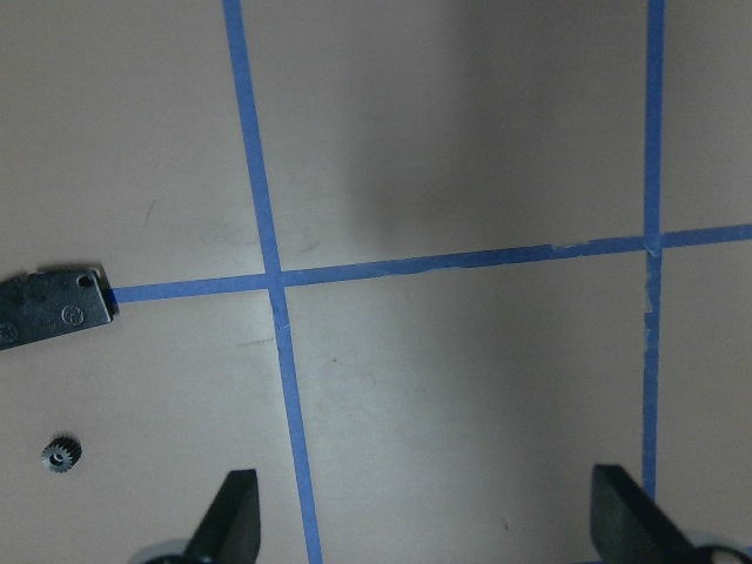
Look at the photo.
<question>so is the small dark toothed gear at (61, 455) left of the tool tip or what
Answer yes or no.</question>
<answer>yes</answer>
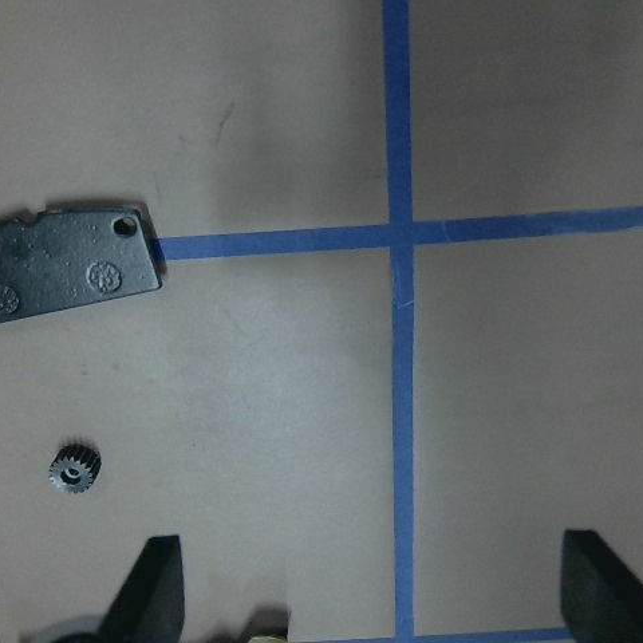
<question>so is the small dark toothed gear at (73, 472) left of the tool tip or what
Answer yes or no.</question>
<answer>yes</answer>
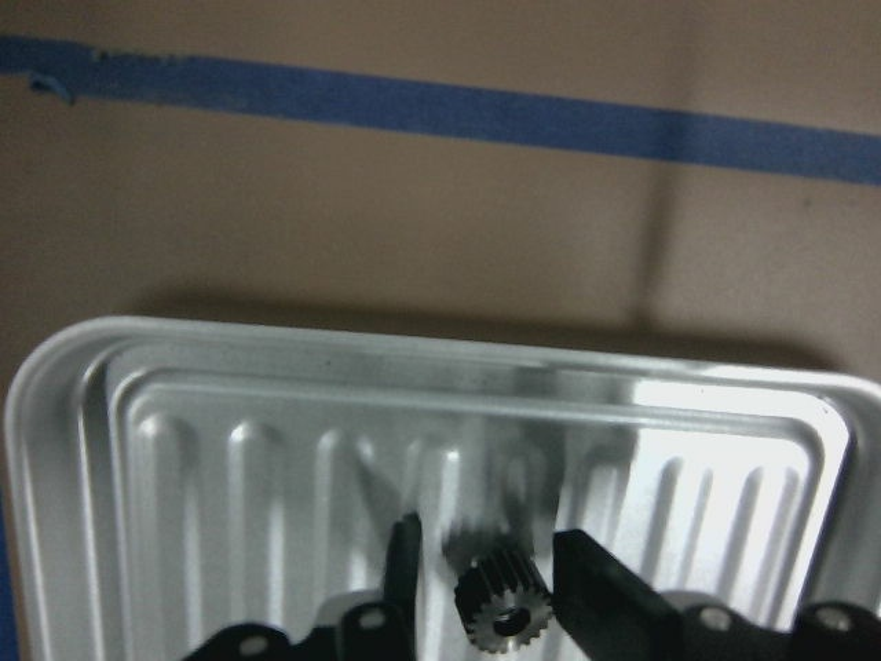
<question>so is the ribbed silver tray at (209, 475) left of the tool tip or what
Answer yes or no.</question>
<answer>yes</answer>
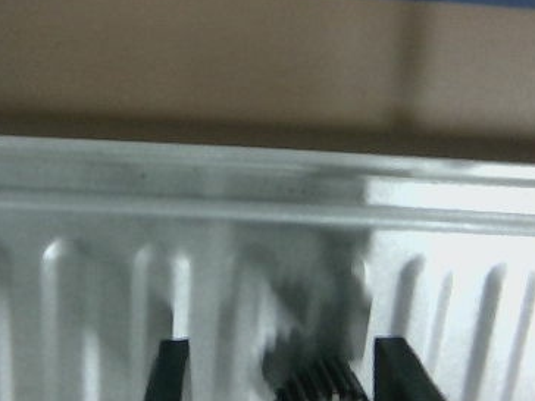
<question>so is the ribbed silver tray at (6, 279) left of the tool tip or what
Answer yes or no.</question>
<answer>yes</answer>
